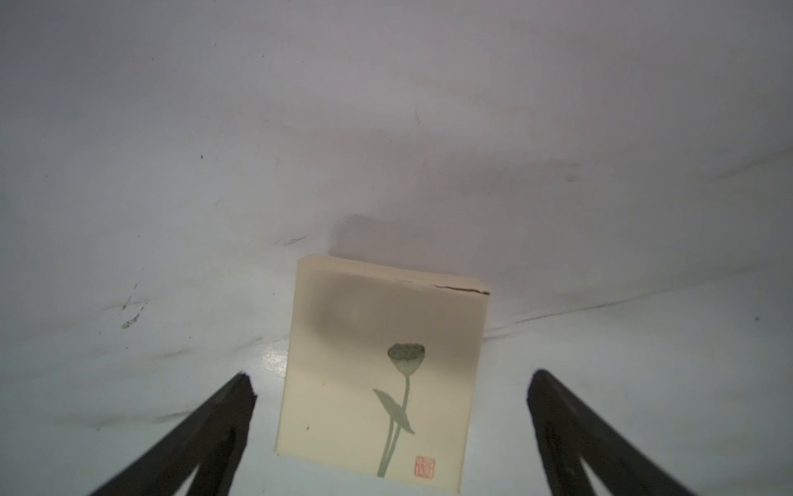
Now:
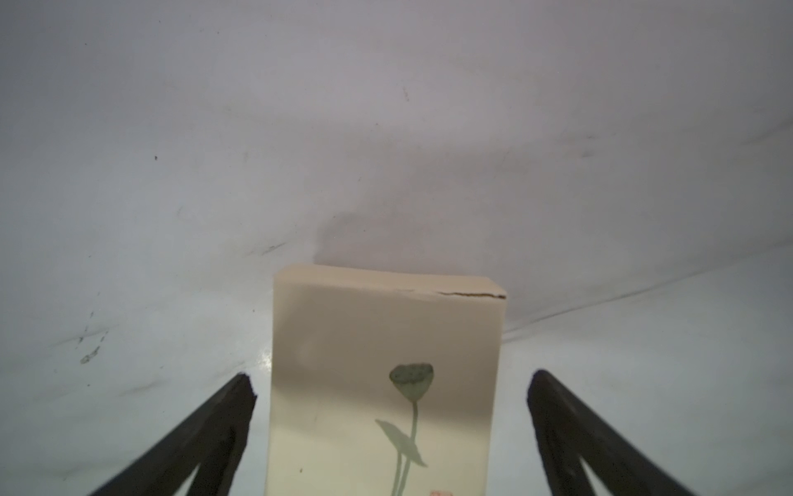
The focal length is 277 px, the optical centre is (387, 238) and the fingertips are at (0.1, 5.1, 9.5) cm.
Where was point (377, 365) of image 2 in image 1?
[377, 342]
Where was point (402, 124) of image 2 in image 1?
[411, 142]
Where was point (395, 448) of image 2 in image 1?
[388, 415]
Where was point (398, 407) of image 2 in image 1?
[393, 380]
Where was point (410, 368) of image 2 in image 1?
[405, 347]
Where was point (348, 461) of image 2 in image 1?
[349, 420]
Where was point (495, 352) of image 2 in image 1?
[477, 340]
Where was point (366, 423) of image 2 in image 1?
[366, 391]
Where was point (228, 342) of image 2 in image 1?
[249, 320]
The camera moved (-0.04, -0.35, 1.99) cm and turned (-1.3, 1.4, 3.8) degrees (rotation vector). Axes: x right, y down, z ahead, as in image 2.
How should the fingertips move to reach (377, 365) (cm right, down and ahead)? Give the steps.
In image 1: (377, 342)
Lens distortion: small
With the camera's turn undone = (377, 342) rotated by (1.3, -1.4, -3.8) degrees = (377, 336)
Shift in y = 336 − 365 = -29 px
Pixels from centre = 336 − 238 = 98 px
Depth = (focal length × move down − pixels from centre × move ahead) / shift = (277 × (-0.35) − 98 × 1.99) / (-29) = (-96.95 − 195.02) / (-29) = -291.97 / (-29) = 10.1 cm
Right of the camera ≈ -0.4 cm
Down from the camera ≈ 4.3 cm
From the fingertips = (right, down, depth) − fingertips = (-0.4, 4.3, 10.1) − (0.1, 5.1, 9.5) = (-0.5, -0.8, 0.6) cm
Between the fingers? maybe
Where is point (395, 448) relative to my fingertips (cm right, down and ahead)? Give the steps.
In image 1: (388, 415)
Lens distortion: small
With the camera's turn undone = (388, 415) rotated by (1.3, -1.4, -3.8) degrees = (393, 406)
Shift in y = 406 − 448 = -42 px
Pixels from centre = 406 − 238 = 168 px
Depth = (focal length × move down − pixels from centre × move ahead) / shift = (277 × (-0.35) − 168 × 1.99) / (-42) = (-96.95 − 334.32) / (-42) = -431.27 / (-42) = 10.3 cm
Right of the camera ≈ 0.3 cm
Down from the camera ≈ 7.3 cm
From the fingertips = (right, down, depth) − fingertips = (0.3, 7.3, 10.3) − (0.1, 5.1, 9.5) = (0.2, 2.2, 0.8) cm
Between the fingers? no
